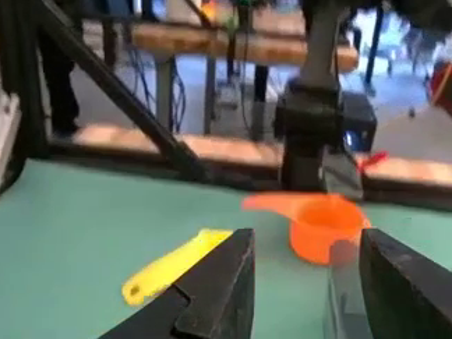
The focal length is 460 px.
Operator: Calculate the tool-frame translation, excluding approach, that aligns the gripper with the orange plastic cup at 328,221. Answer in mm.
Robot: right: 50, then down: 166
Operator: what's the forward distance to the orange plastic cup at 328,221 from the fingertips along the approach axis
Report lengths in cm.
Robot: 35.7
